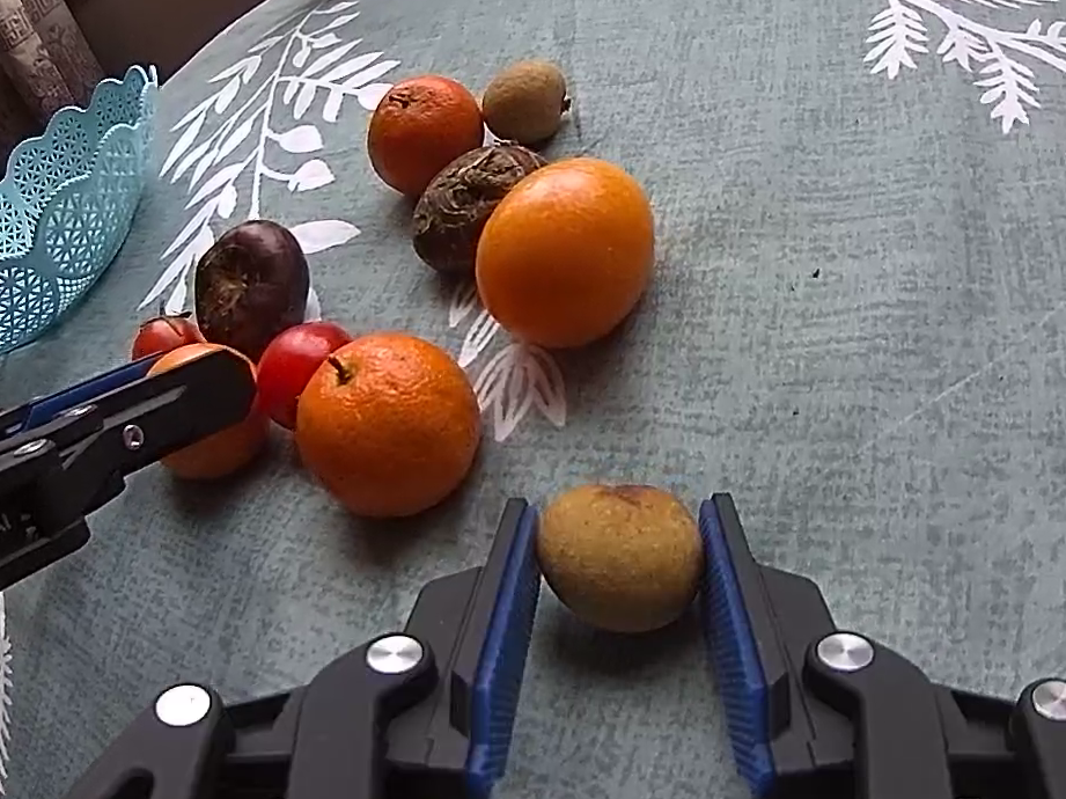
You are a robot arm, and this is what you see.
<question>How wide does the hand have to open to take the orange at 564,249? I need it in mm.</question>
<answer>37 millimeters</answer>
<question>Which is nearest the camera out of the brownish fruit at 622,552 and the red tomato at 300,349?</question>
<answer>the brownish fruit</answer>
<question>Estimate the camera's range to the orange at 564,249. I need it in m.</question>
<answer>0.145 meters</answer>
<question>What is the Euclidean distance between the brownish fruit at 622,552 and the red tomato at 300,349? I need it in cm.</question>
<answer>10.4 centimeters</answer>
